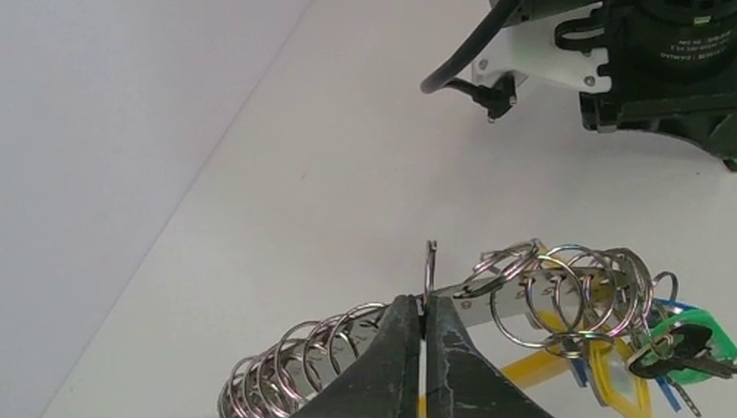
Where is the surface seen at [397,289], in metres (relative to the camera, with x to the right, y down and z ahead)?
(0.024, 0.065, 0.503)

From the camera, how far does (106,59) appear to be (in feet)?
2.216

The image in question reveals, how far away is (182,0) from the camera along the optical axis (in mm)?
702

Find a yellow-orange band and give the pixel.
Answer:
[535,364]

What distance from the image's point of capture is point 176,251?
72.2 centimetres

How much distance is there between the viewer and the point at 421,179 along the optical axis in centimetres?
54.1

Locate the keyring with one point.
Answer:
[298, 365]

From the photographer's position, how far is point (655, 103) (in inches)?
11.82

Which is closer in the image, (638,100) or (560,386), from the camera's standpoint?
(638,100)

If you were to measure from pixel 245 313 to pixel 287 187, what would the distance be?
0.437 ft

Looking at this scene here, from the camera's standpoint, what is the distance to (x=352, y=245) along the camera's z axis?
557mm

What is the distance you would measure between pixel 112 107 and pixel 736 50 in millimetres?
600

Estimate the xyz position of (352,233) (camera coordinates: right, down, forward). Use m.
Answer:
(-0.013, 0.022, 0.563)

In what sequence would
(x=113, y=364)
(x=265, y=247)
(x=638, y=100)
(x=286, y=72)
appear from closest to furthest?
(x=638, y=100), (x=265, y=247), (x=113, y=364), (x=286, y=72)

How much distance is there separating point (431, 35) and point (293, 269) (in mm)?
259

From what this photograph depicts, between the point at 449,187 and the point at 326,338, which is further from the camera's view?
the point at 449,187

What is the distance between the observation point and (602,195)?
42.5 cm

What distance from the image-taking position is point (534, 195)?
0.462m

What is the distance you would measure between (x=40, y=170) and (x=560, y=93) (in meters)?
0.515
